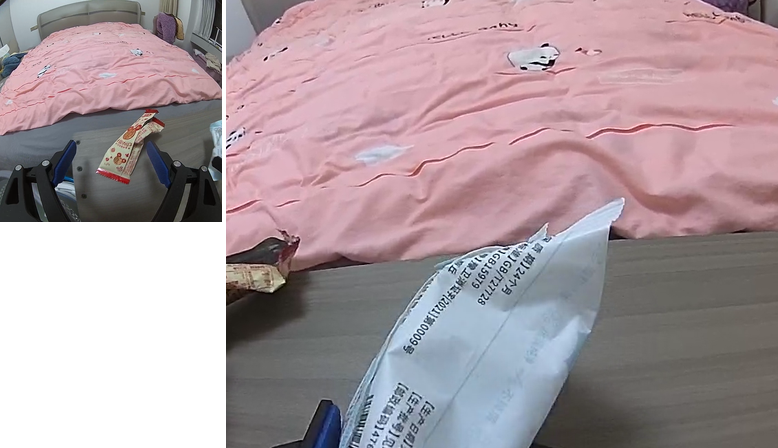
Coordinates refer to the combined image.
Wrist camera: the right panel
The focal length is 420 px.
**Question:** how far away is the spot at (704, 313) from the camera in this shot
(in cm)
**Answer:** Roughly 16.9 cm

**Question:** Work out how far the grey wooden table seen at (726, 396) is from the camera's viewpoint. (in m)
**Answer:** Roughly 0.139 m

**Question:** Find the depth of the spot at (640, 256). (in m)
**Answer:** Roughly 0.197 m

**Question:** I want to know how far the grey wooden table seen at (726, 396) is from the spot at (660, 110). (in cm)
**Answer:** Roughly 40.6 cm

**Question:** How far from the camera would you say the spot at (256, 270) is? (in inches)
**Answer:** Roughly 7.4 in

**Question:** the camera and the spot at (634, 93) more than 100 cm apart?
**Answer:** No

